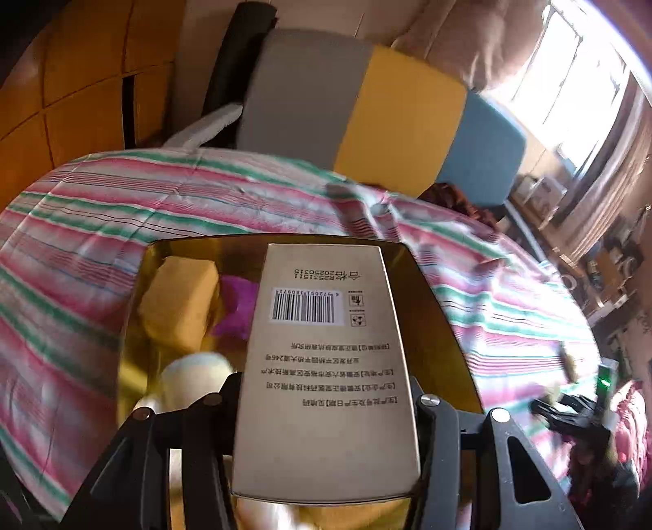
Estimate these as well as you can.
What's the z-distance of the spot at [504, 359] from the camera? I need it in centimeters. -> About 27.4 cm.
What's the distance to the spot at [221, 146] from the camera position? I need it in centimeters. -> Around 74.3 cm.
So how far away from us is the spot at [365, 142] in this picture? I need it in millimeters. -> Roughly 741 mm from the viewpoint.
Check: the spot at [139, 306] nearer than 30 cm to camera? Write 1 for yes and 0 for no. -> 1
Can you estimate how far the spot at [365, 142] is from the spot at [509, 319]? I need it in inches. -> Best guess: 27.4 in.
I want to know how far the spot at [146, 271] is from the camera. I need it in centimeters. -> 17.4 cm from the camera.
